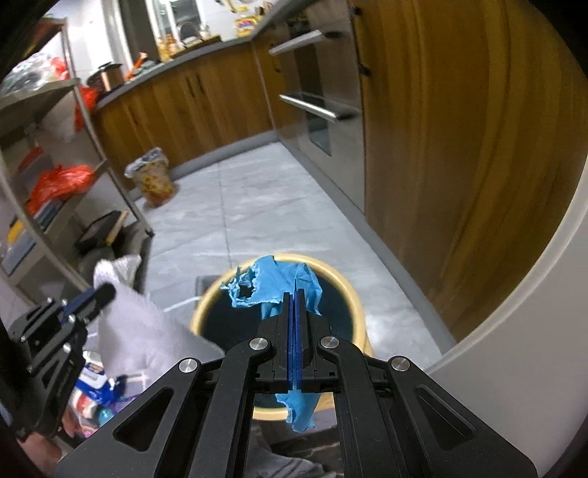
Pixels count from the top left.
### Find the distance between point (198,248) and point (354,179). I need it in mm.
639 mm.

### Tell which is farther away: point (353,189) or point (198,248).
Point (198,248).

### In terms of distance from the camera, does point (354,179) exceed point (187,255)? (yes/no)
No.

